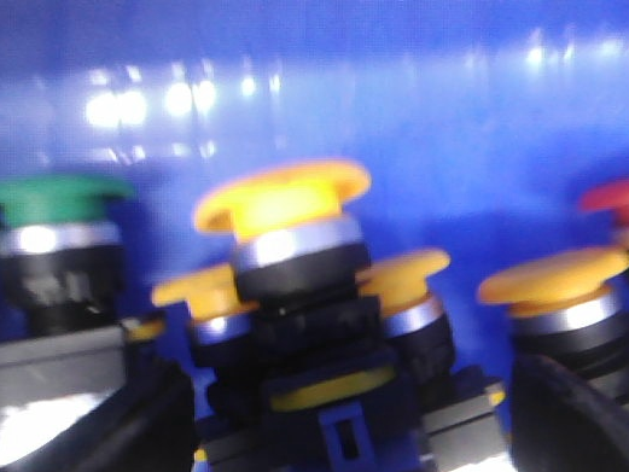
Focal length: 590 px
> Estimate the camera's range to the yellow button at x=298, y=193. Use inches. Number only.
4.6
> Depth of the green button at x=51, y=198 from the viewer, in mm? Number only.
143
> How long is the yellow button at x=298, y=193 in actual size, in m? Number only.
0.037
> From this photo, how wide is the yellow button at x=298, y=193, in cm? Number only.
1.2
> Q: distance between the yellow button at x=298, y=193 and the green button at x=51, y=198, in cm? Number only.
6.7
